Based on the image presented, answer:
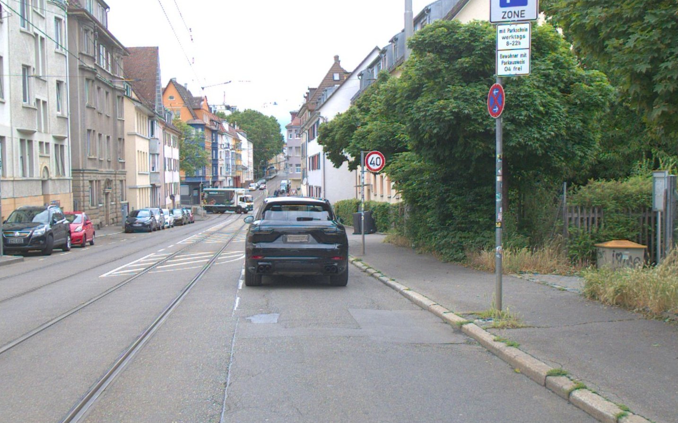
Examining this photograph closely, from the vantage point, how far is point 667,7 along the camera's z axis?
6853mm

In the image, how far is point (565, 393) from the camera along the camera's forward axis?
6.56 meters

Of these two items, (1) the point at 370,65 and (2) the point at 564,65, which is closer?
(2) the point at 564,65

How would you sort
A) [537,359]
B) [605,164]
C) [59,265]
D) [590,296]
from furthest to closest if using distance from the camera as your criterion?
[605,164], [59,265], [590,296], [537,359]

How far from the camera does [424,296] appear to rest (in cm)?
1245

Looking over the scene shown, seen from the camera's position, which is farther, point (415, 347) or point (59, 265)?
point (59, 265)

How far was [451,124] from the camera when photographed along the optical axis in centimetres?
1622

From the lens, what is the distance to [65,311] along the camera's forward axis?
37.0ft

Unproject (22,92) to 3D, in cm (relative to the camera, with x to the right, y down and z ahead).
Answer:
(-1460, -525, 3469)

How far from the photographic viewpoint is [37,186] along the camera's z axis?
122 feet

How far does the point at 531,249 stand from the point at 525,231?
1297 mm

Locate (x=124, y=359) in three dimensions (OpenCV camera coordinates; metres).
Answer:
(-2.18, 1.43, 7.67)

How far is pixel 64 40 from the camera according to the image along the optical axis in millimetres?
41611

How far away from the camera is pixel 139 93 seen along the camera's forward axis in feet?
252

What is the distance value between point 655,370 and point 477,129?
8.87m

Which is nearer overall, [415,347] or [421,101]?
[415,347]

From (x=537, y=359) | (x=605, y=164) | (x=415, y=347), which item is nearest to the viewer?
(x=537, y=359)

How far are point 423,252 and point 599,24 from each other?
14639mm

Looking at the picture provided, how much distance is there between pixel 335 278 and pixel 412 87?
5258 millimetres

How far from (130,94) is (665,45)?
70.0 m

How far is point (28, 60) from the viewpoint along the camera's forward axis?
35.3m

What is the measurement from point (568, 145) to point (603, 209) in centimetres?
150

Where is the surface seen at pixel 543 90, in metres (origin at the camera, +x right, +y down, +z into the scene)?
(4.11, -2.33, 15.54)
